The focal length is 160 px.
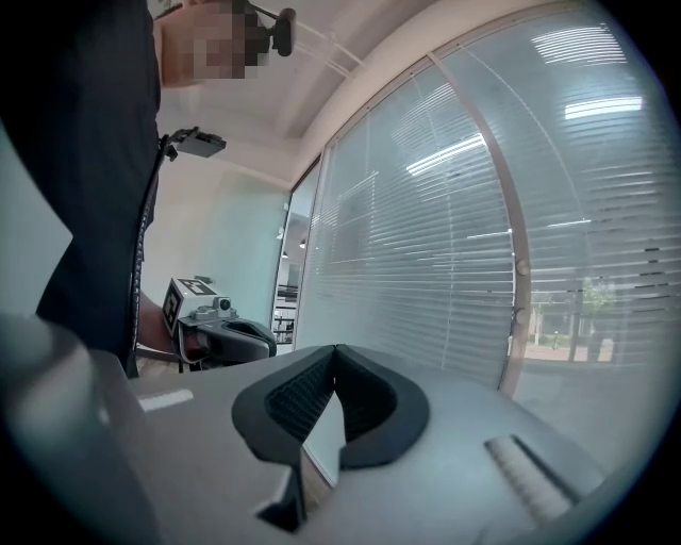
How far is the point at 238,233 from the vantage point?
1.601 metres

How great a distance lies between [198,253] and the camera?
4.467 ft

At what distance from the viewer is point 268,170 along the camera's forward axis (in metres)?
1.846

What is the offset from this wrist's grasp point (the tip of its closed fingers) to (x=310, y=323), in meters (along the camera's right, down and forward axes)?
(-0.155, 0.266, 0.802)

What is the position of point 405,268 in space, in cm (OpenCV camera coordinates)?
(21.6, 0.0, 48.4)

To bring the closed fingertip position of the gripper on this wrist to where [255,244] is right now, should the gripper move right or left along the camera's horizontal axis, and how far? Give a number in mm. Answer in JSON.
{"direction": "left", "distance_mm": 928}

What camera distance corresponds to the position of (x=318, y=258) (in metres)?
0.955

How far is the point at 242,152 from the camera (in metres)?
1.648

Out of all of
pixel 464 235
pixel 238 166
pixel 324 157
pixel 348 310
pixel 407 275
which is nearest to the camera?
pixel 464 235

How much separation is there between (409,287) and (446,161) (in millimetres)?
423

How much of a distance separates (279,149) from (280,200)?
0.886 m

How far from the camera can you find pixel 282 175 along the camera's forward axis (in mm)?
1945

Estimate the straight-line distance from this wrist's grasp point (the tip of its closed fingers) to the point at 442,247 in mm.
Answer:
427

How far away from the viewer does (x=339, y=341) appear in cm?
67.7

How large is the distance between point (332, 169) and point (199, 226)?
4.895ft

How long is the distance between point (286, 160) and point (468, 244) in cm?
248.0

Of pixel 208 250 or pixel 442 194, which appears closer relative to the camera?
pixel 442 194

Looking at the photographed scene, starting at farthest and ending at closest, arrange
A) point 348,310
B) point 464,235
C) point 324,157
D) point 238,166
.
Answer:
point 238,166
point 324,157
point 348,310
point 464,235

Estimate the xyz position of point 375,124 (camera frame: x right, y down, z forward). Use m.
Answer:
(0.211, -0.819, 0.710)

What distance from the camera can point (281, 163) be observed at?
1948mm

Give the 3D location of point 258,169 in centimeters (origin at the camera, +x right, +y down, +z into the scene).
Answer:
(-103.4, -128.9, 176.4)

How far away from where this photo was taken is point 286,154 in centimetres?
199.8

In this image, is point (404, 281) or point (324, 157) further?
point (324, 157)

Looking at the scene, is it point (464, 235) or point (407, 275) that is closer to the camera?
point (464, 235)

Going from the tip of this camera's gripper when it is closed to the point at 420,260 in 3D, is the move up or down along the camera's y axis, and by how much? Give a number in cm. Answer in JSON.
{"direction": "up", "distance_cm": 7.9}

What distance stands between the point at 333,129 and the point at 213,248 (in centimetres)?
165.4

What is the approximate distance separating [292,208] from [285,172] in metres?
0.565
